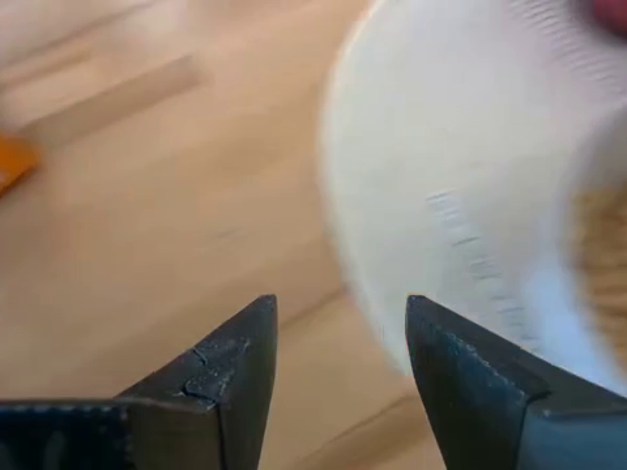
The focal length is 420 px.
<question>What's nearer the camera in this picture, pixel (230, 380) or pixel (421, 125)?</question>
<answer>Comparing how far pixel (230, 380) and pixel (421, 125) are from the camera, the nearer is pixel (230, 380).</answer>
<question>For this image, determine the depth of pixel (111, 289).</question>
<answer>From the viewpoint of this photo, pixel (111, 289) is 20.3 cm away.</answer>
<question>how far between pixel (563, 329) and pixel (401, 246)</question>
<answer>Measured in 3D, the distance from pixel (563, 329) to pixel (401, 246) is 8.7 cm.</answer>
